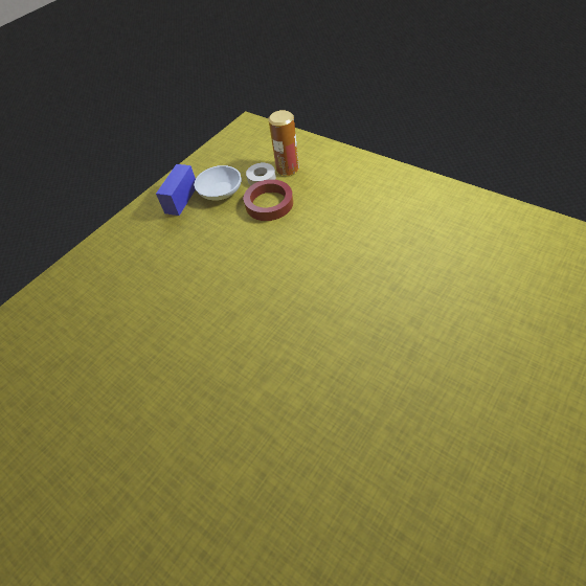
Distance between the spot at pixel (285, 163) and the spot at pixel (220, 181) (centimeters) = 16
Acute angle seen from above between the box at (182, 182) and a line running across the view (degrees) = 73
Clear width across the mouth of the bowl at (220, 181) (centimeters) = 10
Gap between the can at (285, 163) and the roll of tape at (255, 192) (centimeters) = 4
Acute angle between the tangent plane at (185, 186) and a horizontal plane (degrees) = 90
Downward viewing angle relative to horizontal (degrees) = 53
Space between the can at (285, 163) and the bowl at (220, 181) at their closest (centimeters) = 8
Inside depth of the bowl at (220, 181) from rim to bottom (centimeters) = 3
